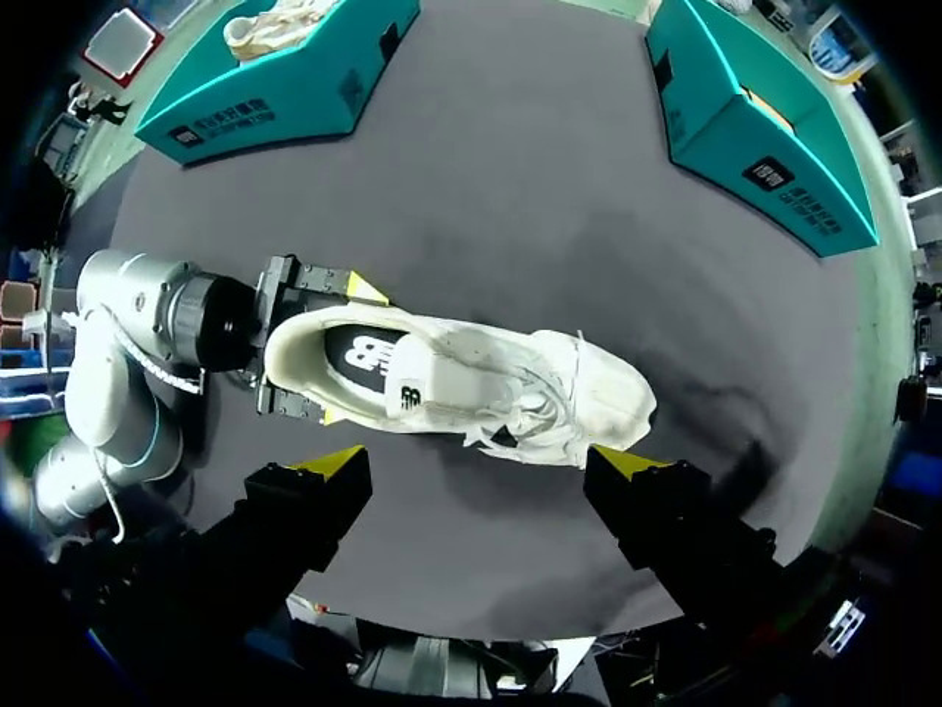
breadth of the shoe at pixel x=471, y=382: 6.9 cm.
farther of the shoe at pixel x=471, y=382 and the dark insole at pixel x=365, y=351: The dark insole.
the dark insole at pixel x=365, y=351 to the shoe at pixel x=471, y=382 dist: 9.7 cm.
